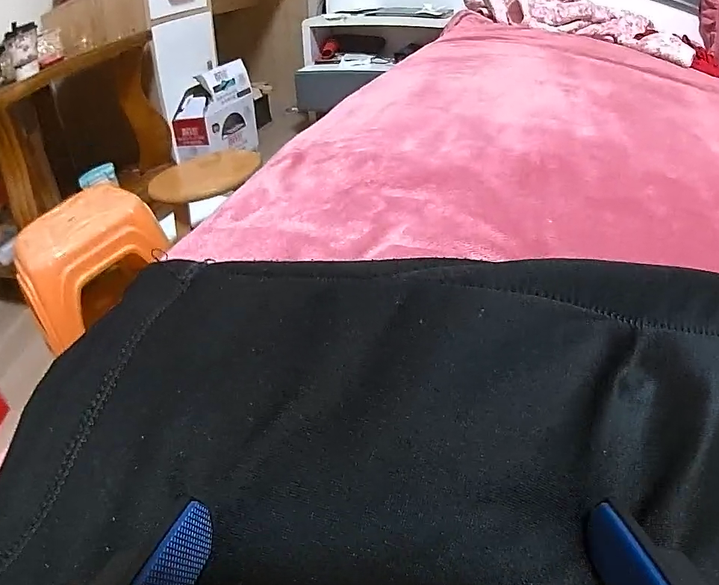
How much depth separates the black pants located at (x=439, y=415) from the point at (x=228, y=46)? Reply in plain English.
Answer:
How much farther the point at (x=228, y=46) is than the black pants located at (x=439, y=415) from the camera: 176.9 cm.
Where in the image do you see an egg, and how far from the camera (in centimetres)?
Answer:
No egg in view, so I can't say.
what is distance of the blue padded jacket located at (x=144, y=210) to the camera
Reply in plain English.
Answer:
I can't answer that: there isn't a blue padded jacket in the photo.
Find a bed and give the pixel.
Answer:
(x=550, y=161)
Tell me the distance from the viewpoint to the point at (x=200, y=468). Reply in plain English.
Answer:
The estimated depth of the point at (x=200, y=468) from the camera is 10.8 cm.
